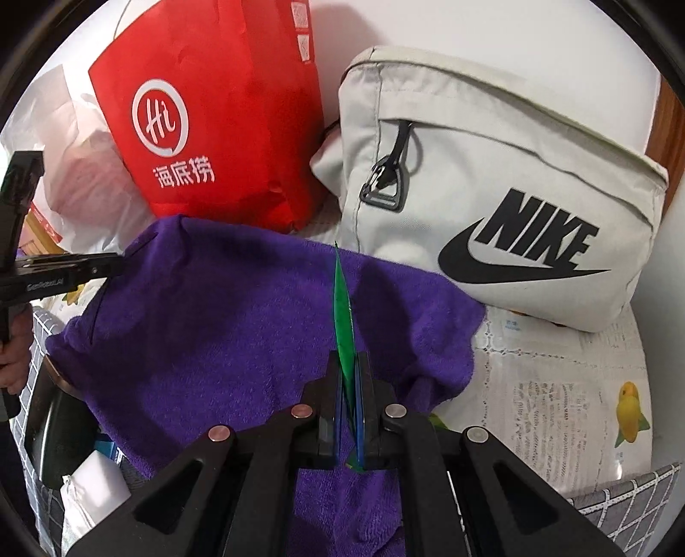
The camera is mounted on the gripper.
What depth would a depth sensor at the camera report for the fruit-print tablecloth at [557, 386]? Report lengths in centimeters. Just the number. 15.0
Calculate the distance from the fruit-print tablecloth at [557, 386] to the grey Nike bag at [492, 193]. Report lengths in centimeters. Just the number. 15.6
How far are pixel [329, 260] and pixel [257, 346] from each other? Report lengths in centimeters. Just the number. 8.6
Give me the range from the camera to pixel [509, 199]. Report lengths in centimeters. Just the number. 13.5
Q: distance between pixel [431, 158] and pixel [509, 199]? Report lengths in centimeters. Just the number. 5.6
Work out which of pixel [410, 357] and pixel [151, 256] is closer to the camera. pixel [410, 357]
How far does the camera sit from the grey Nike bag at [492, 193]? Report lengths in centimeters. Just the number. 13.8
